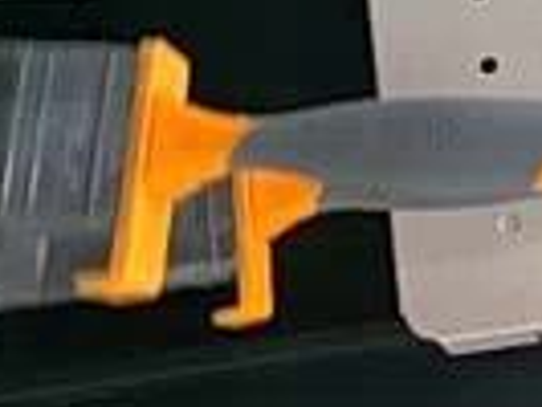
Q1. How far does the camera sit from the spot at x=413, y=352? Give it in inches.
A1. 12.5 inches

Q2. Check whether the spot at x=434, y=343 lies at a greater depth than the spot at x=539, y=115. (Y/N)
A2. Y

Q3. Camera distance of the spot at x=417, y=87? Give it in inches.
A3. 12.5 inches

Q4. How far back from the lens is the spot at x=242, y=380? Give it in inches.
A4. 13.2 inches

Q5. Looking at this photo, what's the depth of the spot at x=356, y=262? Give it in inches.
A5. 13.1 inches

Q6. How much distance separates the camera from the spot at x=213, y=400? Give it in inches.
A6. 13.3 inches

Q7. how far is the spot at x=242, y=380 from the spot at x=356, y=262 in real life
Give it in inches.
A7. 2.4 inches

